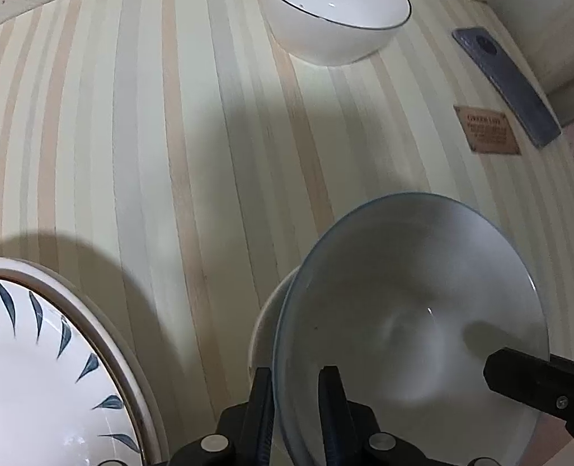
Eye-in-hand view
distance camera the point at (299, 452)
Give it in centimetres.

8.8 cm

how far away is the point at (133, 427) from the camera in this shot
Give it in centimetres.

14.4 cm

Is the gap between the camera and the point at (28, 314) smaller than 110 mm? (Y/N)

N

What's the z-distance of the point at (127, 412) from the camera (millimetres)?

144 mm

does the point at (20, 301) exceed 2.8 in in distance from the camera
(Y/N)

Y

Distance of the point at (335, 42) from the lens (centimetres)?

21.4 cm

